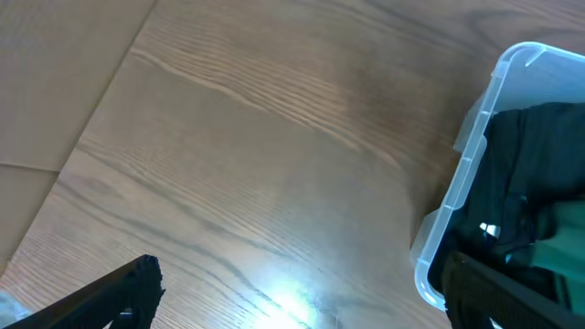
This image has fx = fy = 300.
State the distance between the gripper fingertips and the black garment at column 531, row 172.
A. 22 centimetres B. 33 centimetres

B. 33 centimetres

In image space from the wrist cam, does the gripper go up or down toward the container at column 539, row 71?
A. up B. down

A. up

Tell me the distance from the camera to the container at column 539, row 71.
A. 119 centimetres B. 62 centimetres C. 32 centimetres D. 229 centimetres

C. 32 centimetres

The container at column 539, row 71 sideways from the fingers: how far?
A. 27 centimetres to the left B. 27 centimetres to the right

B. 27 centimetres to the right

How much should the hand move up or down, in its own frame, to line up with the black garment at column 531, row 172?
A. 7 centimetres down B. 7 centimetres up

A. 7 centimetres down

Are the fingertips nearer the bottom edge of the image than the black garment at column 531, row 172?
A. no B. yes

B. yes

